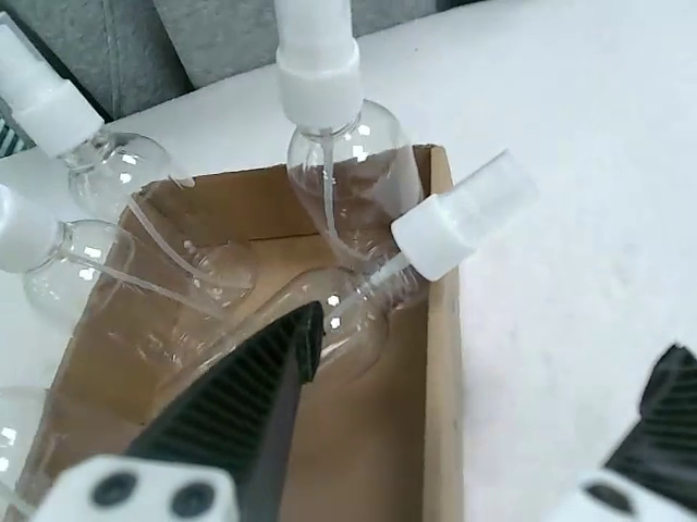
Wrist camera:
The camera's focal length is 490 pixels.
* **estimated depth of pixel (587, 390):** 184 millimetres
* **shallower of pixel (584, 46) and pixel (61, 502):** Pixel (61, 502)
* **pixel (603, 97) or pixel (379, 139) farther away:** Pixel (603, 97)
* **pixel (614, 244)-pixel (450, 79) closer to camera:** Pixel (614, 244)
